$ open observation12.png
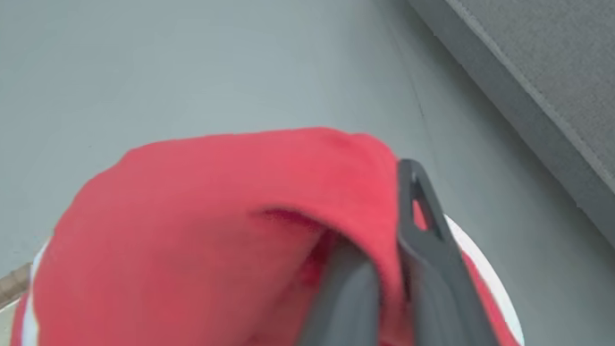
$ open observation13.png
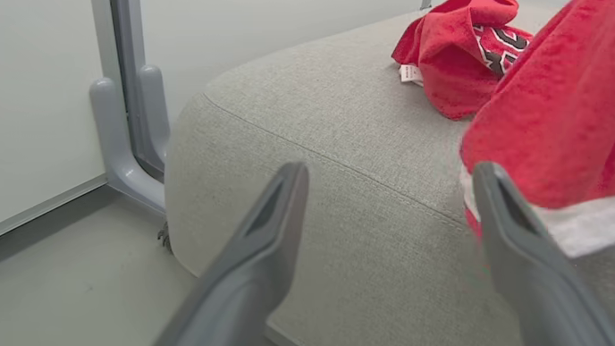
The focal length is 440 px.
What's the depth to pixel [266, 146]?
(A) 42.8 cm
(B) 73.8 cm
(A)

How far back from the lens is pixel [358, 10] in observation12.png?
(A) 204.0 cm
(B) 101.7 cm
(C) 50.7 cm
(C)

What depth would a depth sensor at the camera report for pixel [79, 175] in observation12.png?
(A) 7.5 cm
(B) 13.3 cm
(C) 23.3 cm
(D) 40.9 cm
(D)

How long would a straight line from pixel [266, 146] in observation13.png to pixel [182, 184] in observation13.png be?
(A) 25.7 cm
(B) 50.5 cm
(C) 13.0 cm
(C)

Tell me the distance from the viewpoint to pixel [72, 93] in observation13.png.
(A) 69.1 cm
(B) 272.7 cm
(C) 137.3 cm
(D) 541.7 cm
(A)

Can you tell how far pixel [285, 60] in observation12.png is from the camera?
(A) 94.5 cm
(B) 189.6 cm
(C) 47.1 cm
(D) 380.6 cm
(C)

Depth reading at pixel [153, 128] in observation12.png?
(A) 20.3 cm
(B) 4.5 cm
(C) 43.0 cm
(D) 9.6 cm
(C)

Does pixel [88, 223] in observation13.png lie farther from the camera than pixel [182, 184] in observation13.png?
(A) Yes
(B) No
(A)

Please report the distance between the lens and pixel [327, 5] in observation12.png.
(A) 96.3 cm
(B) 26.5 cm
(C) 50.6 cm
(C)

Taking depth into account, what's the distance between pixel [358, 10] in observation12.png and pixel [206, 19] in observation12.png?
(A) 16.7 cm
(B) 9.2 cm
(A)

